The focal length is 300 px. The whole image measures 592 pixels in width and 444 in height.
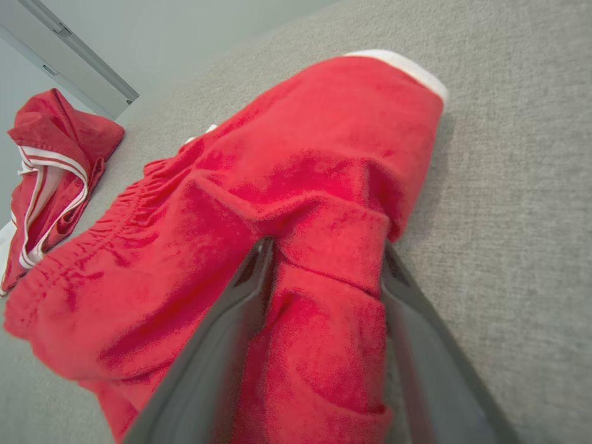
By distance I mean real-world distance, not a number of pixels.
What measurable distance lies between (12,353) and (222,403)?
306 millimetres

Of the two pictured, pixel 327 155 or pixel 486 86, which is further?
pixel 486 86

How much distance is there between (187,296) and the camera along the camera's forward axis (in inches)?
4.38

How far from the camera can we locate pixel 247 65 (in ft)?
0.949

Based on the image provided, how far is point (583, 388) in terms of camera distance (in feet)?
0.220

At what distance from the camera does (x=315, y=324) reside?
0.274 ft

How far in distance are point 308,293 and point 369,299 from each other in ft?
0.056

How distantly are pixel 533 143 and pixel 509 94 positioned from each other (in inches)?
1.12

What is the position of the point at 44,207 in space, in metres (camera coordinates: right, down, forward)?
(-0.274, -0.016, 0.337)

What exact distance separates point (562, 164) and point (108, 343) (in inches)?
6.44

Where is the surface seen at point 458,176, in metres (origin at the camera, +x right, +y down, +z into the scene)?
(0.060, -0.017, 0.110)

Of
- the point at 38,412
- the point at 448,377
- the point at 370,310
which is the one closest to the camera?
the point at 448,377

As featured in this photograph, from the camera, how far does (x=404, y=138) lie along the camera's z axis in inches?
4.01

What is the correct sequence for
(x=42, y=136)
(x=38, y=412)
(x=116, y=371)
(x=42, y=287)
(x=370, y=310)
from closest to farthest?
(x=370, y=310) → (x=116, y=371) → (x=42, y=287) → (x=38, y=412) → (x=42, y=136)

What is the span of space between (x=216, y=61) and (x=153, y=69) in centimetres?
65.3

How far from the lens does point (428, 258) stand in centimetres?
10.1

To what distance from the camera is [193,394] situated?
6.1 centimetres

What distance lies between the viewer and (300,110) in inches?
4.33

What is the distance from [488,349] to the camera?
81 millimetres

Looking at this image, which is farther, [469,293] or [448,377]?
[469,293]

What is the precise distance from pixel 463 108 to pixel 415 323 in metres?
0.100

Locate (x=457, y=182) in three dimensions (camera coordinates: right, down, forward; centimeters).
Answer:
(5.9, -1.5, 10.9)
